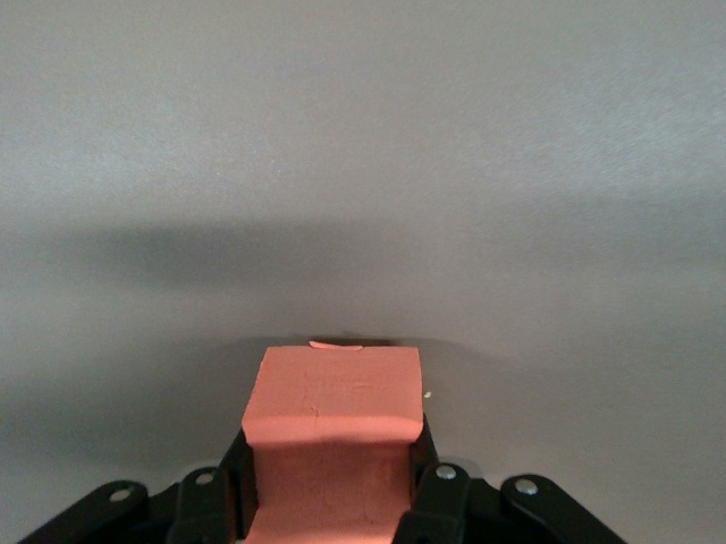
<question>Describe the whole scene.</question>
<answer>A black gripper with visible screws reaches in from the bottom edge, with an orange-pink block between its jaws. The rest of the view is a plain, smooth grey surface with soft shadows across it.</answer>
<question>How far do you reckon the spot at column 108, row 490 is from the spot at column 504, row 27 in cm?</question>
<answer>20.6</answer>
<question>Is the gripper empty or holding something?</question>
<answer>The gripper appears to be holding something between its jaws.</answer>
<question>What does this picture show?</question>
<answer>It shows an orange-pink block between the black jaws of a gripper, in front of a plain grey surface.</answer>
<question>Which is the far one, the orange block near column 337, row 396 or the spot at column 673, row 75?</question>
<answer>spot at column 673, row 75</answer>
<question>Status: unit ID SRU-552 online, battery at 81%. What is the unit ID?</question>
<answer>The unit ID is SRU-552.</answer>
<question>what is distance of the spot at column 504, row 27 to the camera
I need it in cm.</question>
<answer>17.7</answer>
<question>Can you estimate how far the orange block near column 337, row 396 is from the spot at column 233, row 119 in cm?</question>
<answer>12.6</answer>
